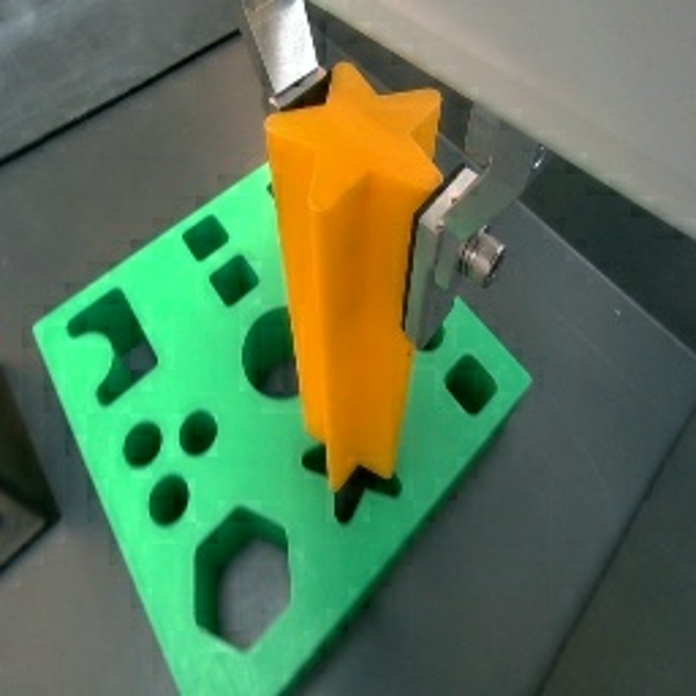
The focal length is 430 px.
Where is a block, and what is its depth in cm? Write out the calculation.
Position in the image: (194, 411)
Endpoints: (68, 301), (396, 557)
Size in the image = sqrt((396 - 68)**2 + (557 - 301)**2) = 416 px
Physical size ~ 24.4 cm
Depth = focal length * physical size / size in the image = 430 * 24.4 / 416 = 25.2 cm
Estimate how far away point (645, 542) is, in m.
0.26
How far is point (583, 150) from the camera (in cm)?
7.1
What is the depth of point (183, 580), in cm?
21.3
